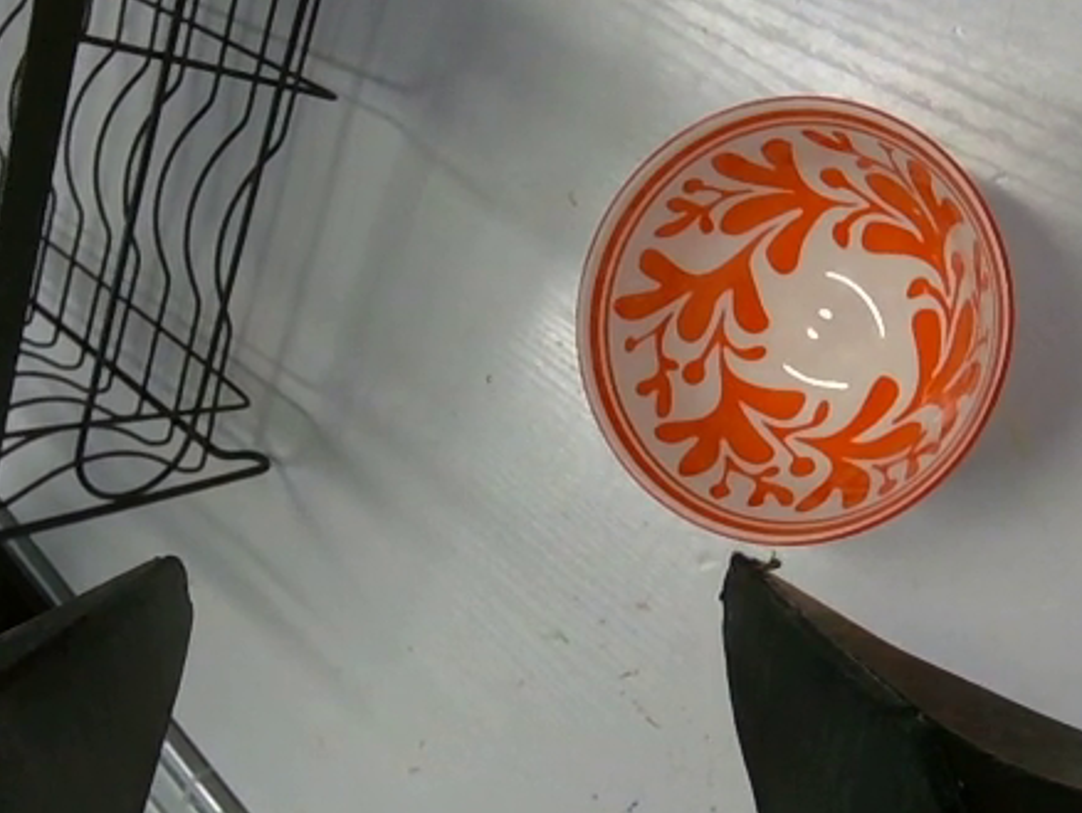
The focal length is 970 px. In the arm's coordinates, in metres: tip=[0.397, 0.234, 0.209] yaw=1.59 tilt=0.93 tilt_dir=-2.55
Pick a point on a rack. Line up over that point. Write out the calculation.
Rack: at (129, 77)
Spot straight below the gripper: (807, 466)
Offset right in the image ≈ -0.347 m
Offset up in the image ≈ 0.165 m
Image right, in the arm's axes = (cos(yaw), sin(yaw)) = (cos(1.59), sin(1.59)) = (-0.019, 1.000)
Image up, in the arm's axes = (-sin(yaw), cos(yaw)) = (-1.000, -0.019)
Move = offset right × image right + offset up × image up = -0.347 × (-0.019, 1.000) + 0.165 × (-1.000, -0.019) = (-0.158, -0.350) m
Target = tip + move = (0.397, 0.234) + (-0.158, -0.350) = (0.239, -0.116) m
Length of the move = √((-0.158)² + (-0.350)²) = 0.384 m
Lined up already (within 0.02 m)? 0.384 ≥ 0.02, so no
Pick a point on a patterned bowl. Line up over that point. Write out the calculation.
Patterned bowl: at (799, 317)
Spot straight below the gripper: (807, 466)
Offset right in the image ≈ -0.009 m
Offset up in the image ≈ 0.042 m
Image right, in the arm's axes = (cos(yaw), sin(yaw)) = (cos(1.59), sin(1.59)) = (-0.019, 1.000)
Image up, in the arm's axes = (-sin(yaw), cos(yaw)) = (-1.000, -0.019)
Move = offset right × image right + offset up × image up = -0.009 × (-0.019, 1.000) + 0.042 × (-1.000, -0.019) = (-0.042, -0.010) m
Target = tip + move = (0.397, 0.234) + (-0.042, -0.010) = (0.355, 0.224) m
Length of the move = √((-0.042)² + (-0.010)²) = 0.043 m
Lined up already (within 0.02 m)? 0.043 ≥ 0.02, so no
